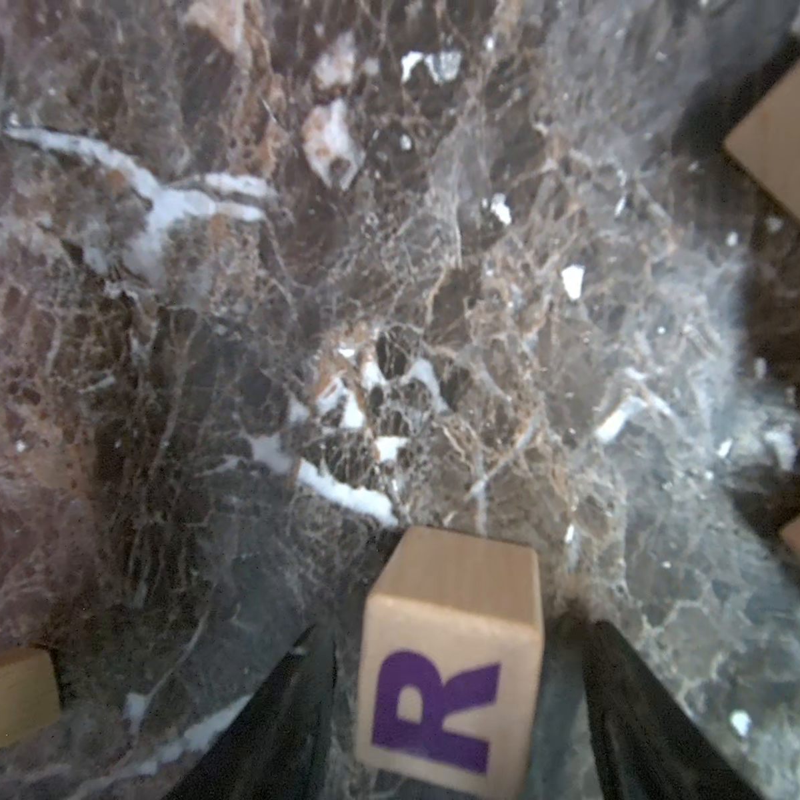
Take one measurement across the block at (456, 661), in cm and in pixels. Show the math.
Real size ≈ 2.9 cm
Edge pixels: (361, 649), (539, 673)
Size in pixels = √((539 - 361)² + (673 - 649)²) = 180 px
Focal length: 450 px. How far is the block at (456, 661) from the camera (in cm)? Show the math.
Distance = focal length · real size / size in pixels = 450 · 2.9 / 180 = 7.2 cm
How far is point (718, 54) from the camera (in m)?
0.084
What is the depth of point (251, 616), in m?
0.112
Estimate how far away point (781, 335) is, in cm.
8.6
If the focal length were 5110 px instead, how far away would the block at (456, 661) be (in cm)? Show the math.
Distance = focal length · real size / size in pixels = 5110 · 2.9 / 180 = 82.3 cm
